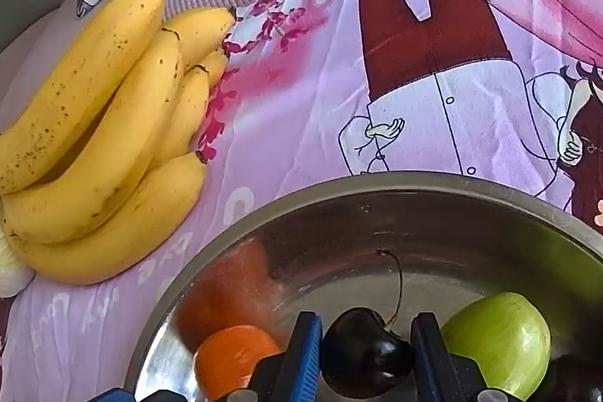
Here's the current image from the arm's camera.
How wide should I open the fingers to get around the dark cherry located at <366, 360>? (in millimeters) Tell me briefly.
Something like 26 millimeters.
Tell me: the metal bowl or the dark cherry located at <366, 360>, which is nearer the camera? Tell me briefly.
Going with the dark cherry.
How far would I have to move to get from the dark cherry located at <366, 360> to the metal bowl located at <464, 239> in a straight line? (in millimeters) Tell me briefly.
Somewhere around 65 millimeters.
